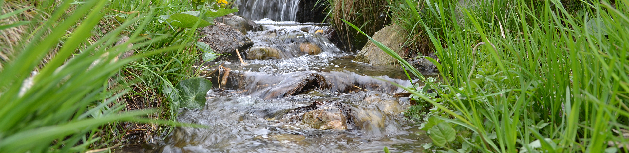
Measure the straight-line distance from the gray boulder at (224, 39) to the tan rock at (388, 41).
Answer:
About 62.6 cm apart.
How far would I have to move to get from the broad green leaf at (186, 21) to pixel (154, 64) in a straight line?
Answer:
approx 8.7 cm
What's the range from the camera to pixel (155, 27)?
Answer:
Depth: 66.4 cm.
